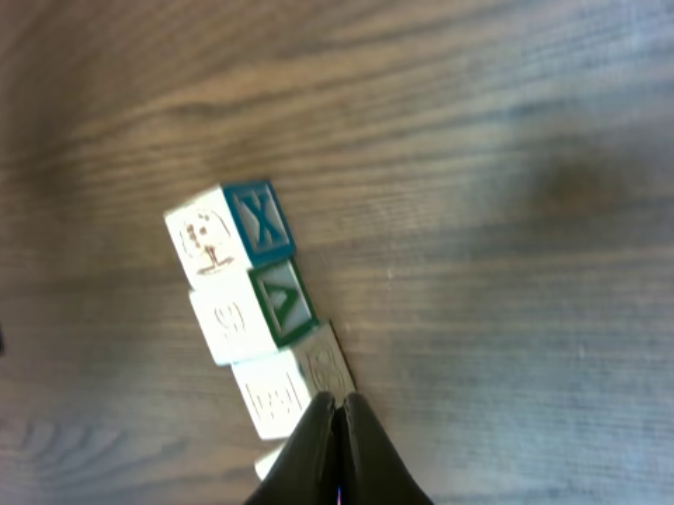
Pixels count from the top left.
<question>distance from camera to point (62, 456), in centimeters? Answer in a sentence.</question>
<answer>From the viewpoint of this photo, point (62, 456) is 28.9 centimeters away.</answer>
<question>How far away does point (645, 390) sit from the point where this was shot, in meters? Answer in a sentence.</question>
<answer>In this image, the depth of point (645, 390) is roughly 0.135 meters.</answer>
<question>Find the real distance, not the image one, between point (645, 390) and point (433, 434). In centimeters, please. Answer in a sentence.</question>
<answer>Between point (645, 390) and point (433, 434), the distance is 7.1 centimeters.</answer>
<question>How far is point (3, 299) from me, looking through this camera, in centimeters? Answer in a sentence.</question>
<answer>Measured from the camera, point (3, 299) is 28.4 centimeters away.</answer>
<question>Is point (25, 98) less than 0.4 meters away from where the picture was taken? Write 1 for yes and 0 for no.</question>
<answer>1</answer>
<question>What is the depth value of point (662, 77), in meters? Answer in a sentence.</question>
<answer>The z-distance from the camera to point (662, 77) is 0.119 meters.</answer>
